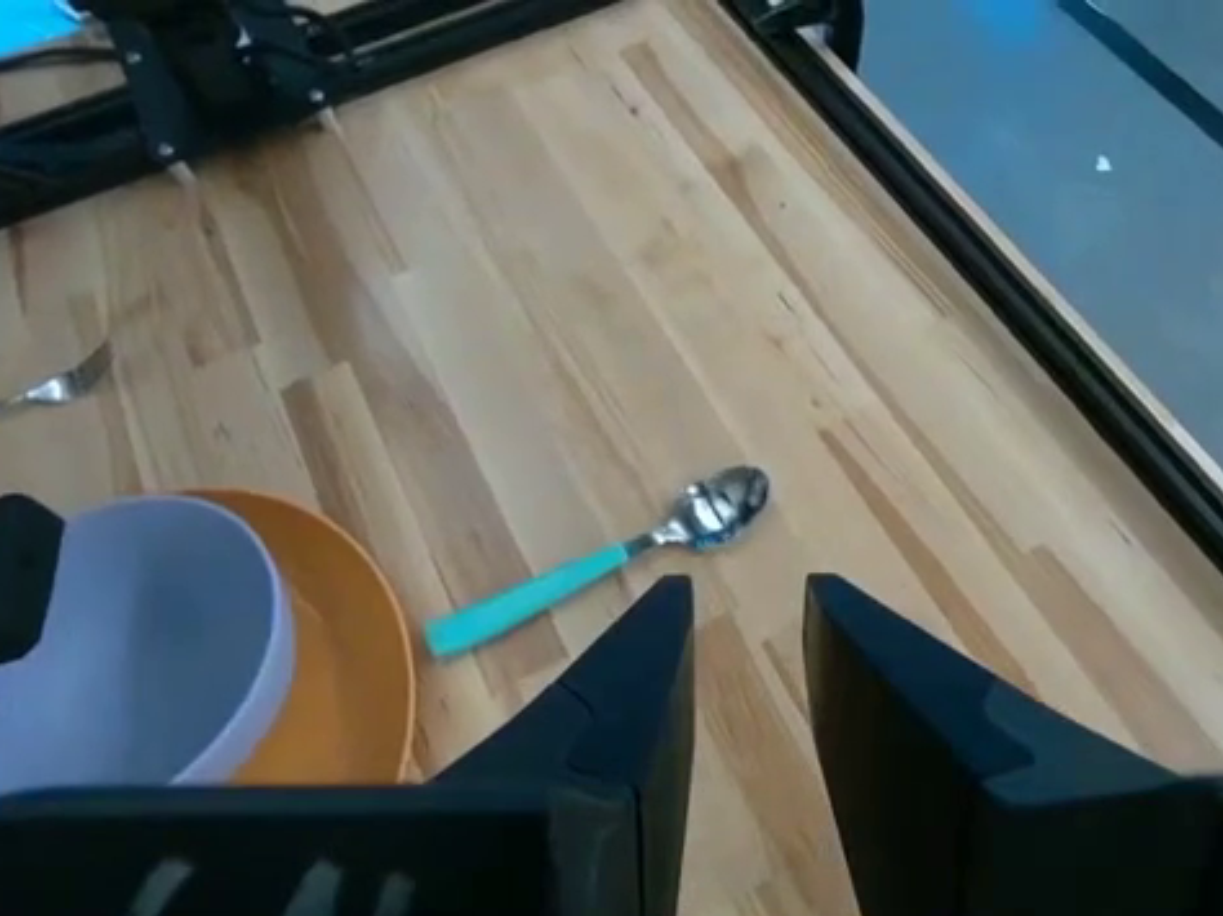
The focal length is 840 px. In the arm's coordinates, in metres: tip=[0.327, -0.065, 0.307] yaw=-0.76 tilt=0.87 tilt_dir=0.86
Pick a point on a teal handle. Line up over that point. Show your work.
Teal handle: at (476, 623)
Going straight down, the gripper lands at: (735, 840)
Gap right in the picture ~ -0.130 m
Gap up in the picture ~ 0.100 m
Picture right, in the arm's axes = (cos(yaw), sin(yaw)) = (cos(-0.76), sin(-0.76)) = (0.725, -0.689)
Picture up, in the arm's axes = (-sin(yaw), cos(yaw)) = (0.689, 0.725)
Move = gap right * picture right + gap up * picture up = -0.130 * (0.725, -0.689) + 0.100 * (0.689, 0.725) = (-0.025, 0.162) m
New position = tip + move = (0.327, -0.065) + (-0.025, 0.162) = (0.302, 0.097) m
Distance to move = sqrt((-0.025)**2 + 0.162**2) = 0.164 m
Lined up to begin with (within 0.02 m)? 0.164 >= 0.02, so no
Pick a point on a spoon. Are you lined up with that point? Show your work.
Spoon: at (718, 504)
Going straight down, the gripper lands at: (735, 840)
Gap right in the picture ~ -0.006 m
Gap up in the picture ~ 0.168 m
Picture right, in the arm's axes = (cos(yaw), sin(yaw)) = (cos(-0.76), sin(-0.76)) = (0.725, -0.689)
Picture up, in the arm's axes = (-sin(yaw), cos(yaw)) = (0.689, 0.725)
Move = gap right * picture right + gap up * picture up = -0.006 * (0.725, -0.689) + 0.168 * (0.689, 0.725) = (0.111, 0.126) m
New position = tip + move = (0.327, -0.065) + (0.111, 0.126) = (0.438, 0.061) m
Distance to move = sqrt(0.111**2 + 0.126**2) = 0.168 m
Lined up (within 0.02 m)? 0.168 >= 0.02, so no
